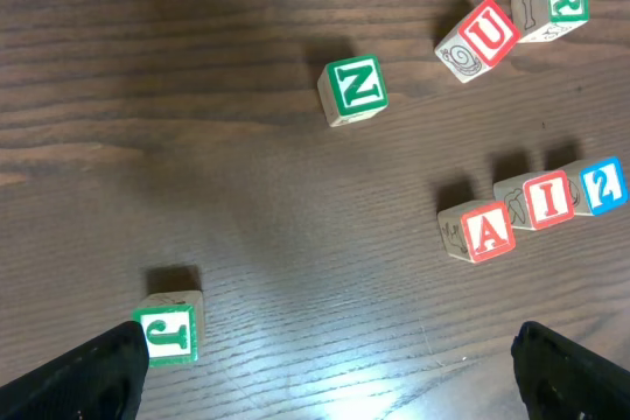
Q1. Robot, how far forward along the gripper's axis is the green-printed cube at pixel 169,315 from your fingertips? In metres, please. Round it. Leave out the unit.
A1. 0.07

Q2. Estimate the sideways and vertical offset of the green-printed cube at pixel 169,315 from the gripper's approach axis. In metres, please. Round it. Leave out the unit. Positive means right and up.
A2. (-0.08, -0.06)

